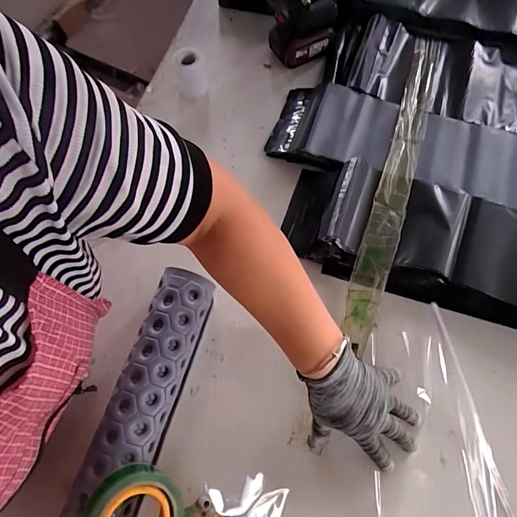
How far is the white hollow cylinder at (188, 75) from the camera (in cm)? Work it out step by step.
Opposite edges: (184, 47), (197, 97)
Actual span ≈ 9.6 cm
Apparent span = √((197 - 184)² + (97 - 47)²) = 52 px
Focal length ≈ 360 px
Distance from the camera = focal length × actual span / apparent span = 360 × 9.6 / 52 = 66.5 cm
